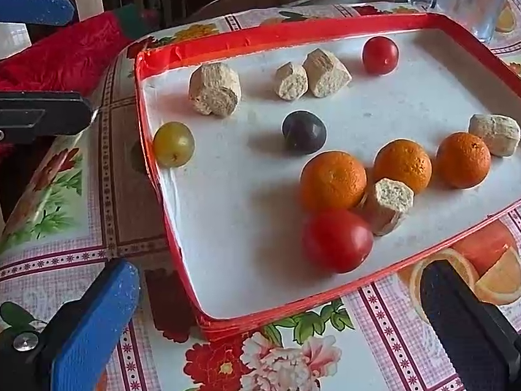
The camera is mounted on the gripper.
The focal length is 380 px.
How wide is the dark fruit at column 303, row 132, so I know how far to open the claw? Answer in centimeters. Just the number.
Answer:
2.7
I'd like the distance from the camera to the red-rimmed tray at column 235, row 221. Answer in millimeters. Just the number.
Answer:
202
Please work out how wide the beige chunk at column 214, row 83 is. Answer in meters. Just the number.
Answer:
0.033
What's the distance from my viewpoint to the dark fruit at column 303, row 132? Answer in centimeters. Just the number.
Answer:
22.5
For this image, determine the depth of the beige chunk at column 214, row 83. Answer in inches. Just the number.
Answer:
9.1
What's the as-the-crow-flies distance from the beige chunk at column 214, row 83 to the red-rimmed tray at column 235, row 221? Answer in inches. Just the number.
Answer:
3.4
